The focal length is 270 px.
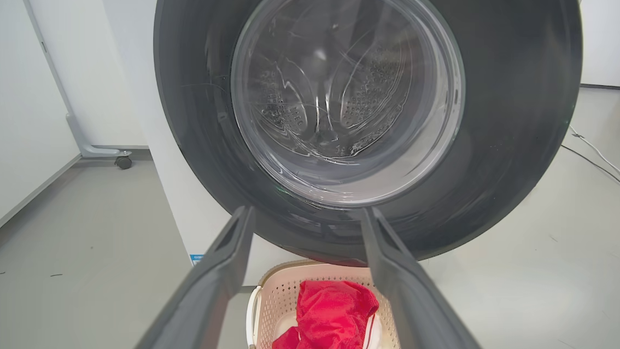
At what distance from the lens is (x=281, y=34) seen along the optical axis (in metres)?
0.364

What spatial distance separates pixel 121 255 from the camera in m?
0.613

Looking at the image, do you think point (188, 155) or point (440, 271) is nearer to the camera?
point (188, 155)

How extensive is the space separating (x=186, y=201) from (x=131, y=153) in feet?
2.456

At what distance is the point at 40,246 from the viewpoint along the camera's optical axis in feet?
1.948

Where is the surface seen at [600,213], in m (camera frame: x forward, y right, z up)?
(1.043, 1.224, -0.162)

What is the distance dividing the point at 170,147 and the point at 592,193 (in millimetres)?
1680

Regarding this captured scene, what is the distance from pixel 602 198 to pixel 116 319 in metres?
1.812

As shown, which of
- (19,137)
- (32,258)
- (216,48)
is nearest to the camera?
(216,48)

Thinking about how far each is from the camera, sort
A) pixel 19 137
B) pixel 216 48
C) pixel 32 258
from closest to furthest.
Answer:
pixel 216 48
pixel 32 258
pixel 19 137

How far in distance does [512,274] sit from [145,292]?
0.990 metres

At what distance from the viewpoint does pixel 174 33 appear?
32.4 centimetres

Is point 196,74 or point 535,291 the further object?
point 535,291

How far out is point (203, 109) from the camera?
38.2 cm

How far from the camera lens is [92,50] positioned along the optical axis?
0.873m

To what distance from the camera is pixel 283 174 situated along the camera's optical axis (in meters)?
0.449

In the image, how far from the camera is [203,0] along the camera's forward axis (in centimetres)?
31.3

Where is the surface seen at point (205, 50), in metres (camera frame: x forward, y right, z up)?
(0.345, -0.133, 0.157)

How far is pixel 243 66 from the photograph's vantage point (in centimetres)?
37.7

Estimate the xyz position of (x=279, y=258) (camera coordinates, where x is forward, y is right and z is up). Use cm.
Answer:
(51.4, -5.8, -16.5)

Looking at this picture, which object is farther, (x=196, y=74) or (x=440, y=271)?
(x=440, y=271)

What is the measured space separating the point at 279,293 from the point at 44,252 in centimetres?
56.7

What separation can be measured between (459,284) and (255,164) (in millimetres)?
663
